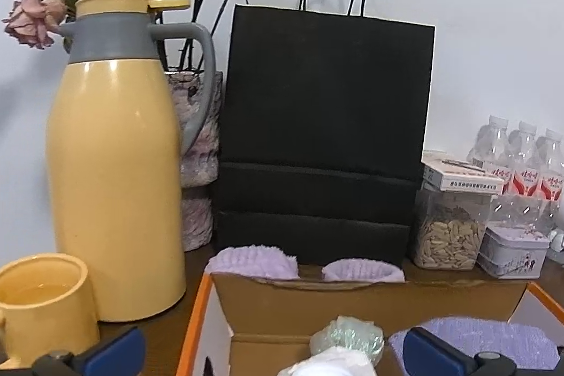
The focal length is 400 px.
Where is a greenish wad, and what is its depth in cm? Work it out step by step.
Pixel: (347, 335)
Endpoints: (315, 334), (384, 343)
Size in the image = sqrt((384 - 315)^2 + (343 - 334)^2) = 70 px
True size ≈ 5.5 cm
Distance = focal length * true size / size in the image = 400 * 5.5 / 70 = 31.4 cm
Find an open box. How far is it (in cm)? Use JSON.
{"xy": [200, 332], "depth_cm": 26.9}
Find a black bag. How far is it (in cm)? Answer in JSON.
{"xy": [323, 128], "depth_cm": 47.5}
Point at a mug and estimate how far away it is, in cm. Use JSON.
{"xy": [42, 305], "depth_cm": 26.0}
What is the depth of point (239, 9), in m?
0.428
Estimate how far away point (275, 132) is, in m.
0.480
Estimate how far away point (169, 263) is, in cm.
39.3
